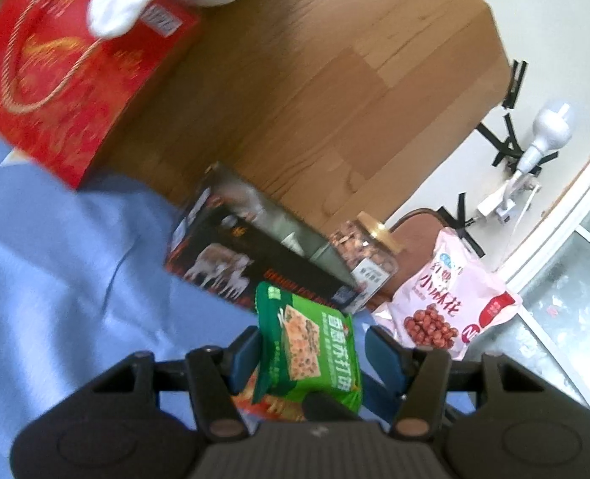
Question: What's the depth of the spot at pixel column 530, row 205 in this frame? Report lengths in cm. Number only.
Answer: 62.8

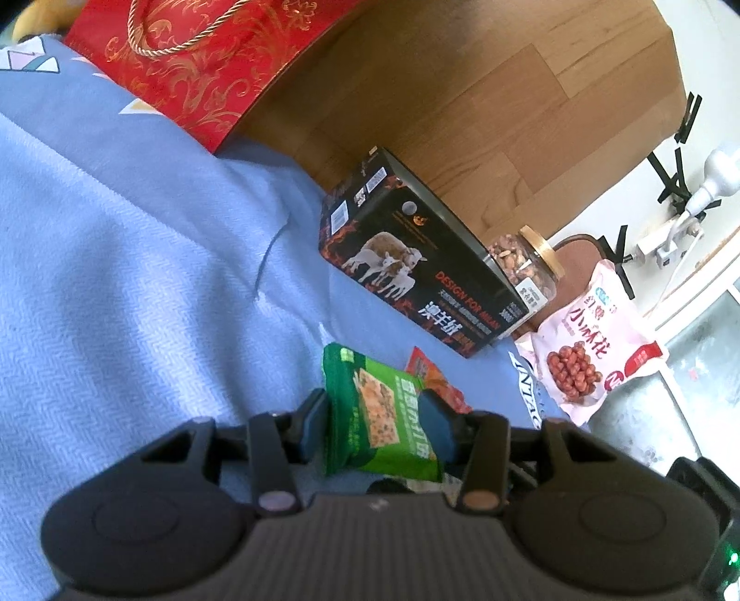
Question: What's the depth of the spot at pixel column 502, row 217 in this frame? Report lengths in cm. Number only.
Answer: 45.7

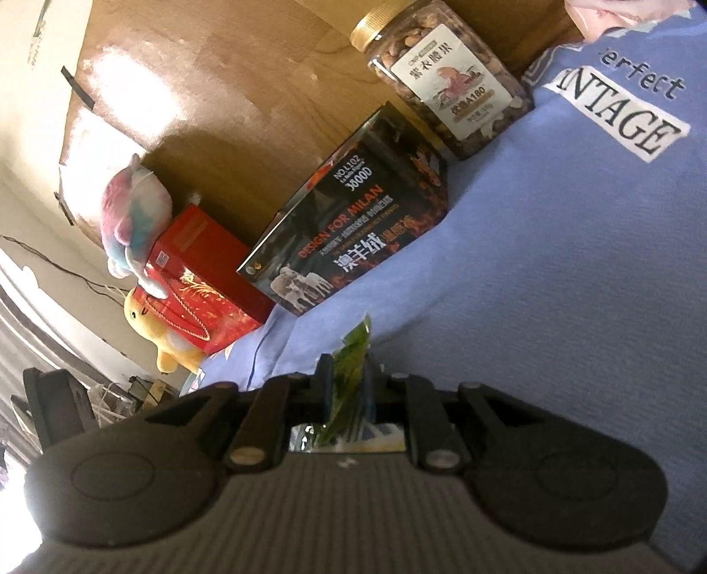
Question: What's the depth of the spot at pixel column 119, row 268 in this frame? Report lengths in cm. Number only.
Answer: 46.0

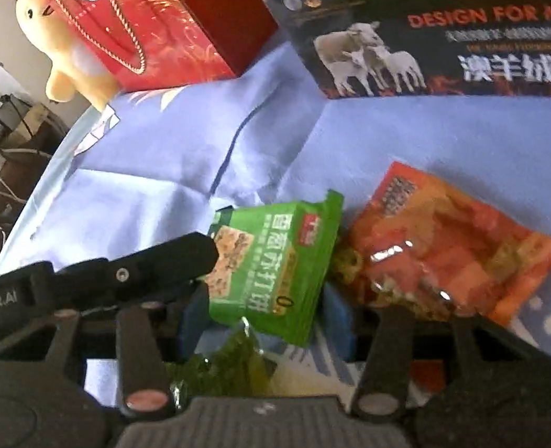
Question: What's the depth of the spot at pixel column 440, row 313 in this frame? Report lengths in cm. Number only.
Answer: 12.7

